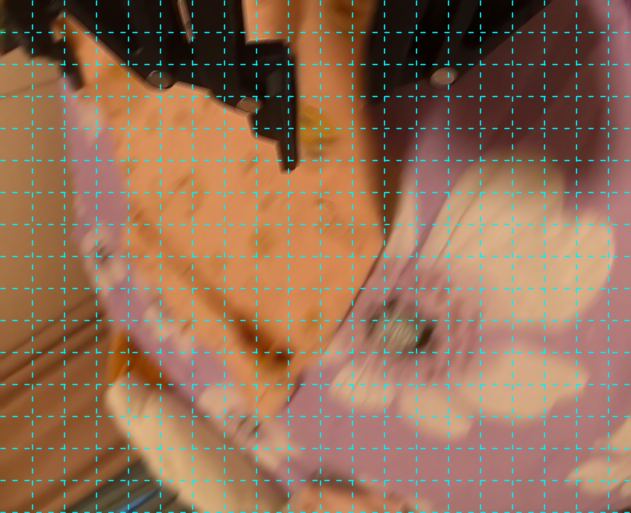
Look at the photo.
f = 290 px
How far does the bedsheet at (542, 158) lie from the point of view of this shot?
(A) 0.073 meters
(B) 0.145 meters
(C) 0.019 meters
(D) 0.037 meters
(A) 0.073 meters

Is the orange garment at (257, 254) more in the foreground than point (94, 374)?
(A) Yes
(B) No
(A) Yes

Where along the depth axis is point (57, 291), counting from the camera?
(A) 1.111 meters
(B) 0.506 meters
(A) 1.111 meters

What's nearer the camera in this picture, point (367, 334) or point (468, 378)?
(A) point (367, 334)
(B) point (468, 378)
(B) point (468, 378)

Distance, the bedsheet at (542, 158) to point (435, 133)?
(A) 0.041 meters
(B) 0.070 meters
(A) 0.041 meters

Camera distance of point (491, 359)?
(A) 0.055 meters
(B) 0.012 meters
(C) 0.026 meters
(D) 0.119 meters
(D) 0.119 meters

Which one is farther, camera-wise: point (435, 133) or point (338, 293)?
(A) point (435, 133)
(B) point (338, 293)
(B) point (338, 293)

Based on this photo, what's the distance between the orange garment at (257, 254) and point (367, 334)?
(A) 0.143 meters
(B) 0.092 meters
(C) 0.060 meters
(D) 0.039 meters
(B) 0.092 meters

